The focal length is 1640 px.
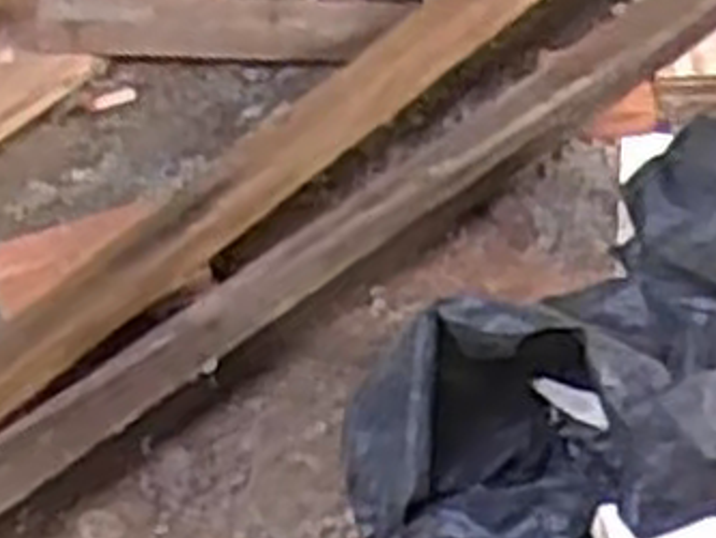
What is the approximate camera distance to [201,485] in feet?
2.510

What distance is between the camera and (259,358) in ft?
2.621

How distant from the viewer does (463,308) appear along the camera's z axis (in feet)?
2.238

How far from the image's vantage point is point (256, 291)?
30.87 inches

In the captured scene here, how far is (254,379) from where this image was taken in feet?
2.612

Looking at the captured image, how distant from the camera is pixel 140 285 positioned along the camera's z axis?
2.502 feet

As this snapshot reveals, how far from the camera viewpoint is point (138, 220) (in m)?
0.808

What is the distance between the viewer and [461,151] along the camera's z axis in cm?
85.0

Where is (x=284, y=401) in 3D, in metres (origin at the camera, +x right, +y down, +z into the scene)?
(-0.035, 0.064, 0.792)

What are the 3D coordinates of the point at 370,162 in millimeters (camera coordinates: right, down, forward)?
(8, -57, 882)

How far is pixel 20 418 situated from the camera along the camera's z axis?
730mm

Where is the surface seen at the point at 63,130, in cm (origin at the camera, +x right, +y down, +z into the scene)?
(-15.6, -7.4, 89.1)

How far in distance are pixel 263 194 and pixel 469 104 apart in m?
0.153
